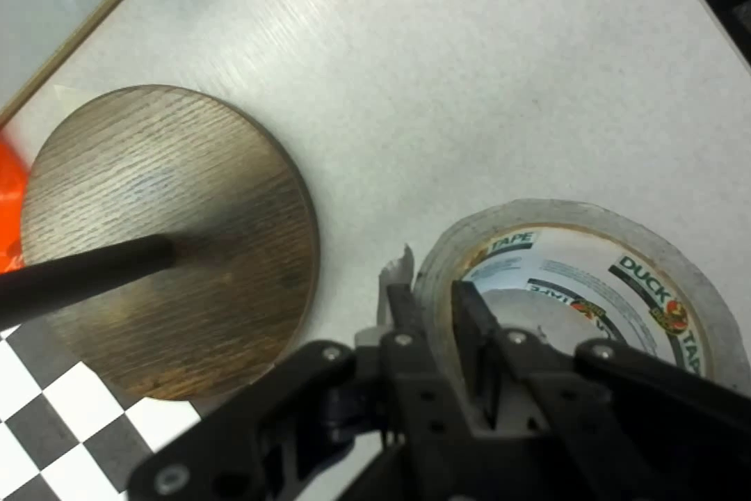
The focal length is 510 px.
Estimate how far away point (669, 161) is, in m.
0.223
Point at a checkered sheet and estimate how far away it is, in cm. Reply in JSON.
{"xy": [12, 428], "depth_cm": 33.3}
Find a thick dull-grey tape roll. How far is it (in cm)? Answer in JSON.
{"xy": [558, 249], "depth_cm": 18.6}
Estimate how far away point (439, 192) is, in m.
0.247
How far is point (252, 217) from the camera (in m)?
0.259
